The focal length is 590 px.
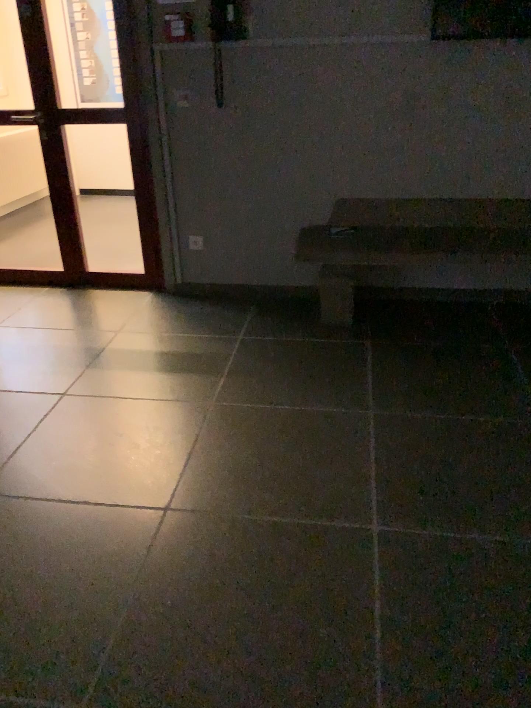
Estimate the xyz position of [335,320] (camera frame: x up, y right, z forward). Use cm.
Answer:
(14, 39, 324)

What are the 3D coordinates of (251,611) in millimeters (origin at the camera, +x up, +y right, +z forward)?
(-726, -35, 1606)

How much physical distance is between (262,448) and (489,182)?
6.65ft

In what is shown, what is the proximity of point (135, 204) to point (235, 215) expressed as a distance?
0.64 m

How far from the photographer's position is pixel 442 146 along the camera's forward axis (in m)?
3.18

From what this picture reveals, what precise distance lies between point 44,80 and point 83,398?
6.47 feet

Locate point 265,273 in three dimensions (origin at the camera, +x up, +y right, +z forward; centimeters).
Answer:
(45, 1, 367)

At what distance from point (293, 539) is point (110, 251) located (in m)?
2.63

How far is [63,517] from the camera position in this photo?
1.95 meters

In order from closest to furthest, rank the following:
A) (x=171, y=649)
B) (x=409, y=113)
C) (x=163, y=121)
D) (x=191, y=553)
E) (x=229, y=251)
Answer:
(x=171, y=649) < (x=191, y=553) < (x=409, y=113) < (x=163, y=121) < (x=229, y=251)

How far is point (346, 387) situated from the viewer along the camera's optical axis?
8.72 feet

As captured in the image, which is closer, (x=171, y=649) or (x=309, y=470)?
(x=171, y=649)

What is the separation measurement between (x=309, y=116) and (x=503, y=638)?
8.75 feet

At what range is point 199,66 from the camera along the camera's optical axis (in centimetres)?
319

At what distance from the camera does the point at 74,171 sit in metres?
3.64

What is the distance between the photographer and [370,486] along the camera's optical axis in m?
2.05

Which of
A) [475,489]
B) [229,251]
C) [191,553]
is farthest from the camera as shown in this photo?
[229,251]

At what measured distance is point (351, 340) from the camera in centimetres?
308

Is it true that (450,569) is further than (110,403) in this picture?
No

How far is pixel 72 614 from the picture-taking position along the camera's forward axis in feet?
5.27

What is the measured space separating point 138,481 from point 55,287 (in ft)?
7.37

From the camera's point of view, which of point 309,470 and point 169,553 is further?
point 309,470

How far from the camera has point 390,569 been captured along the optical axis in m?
1.72
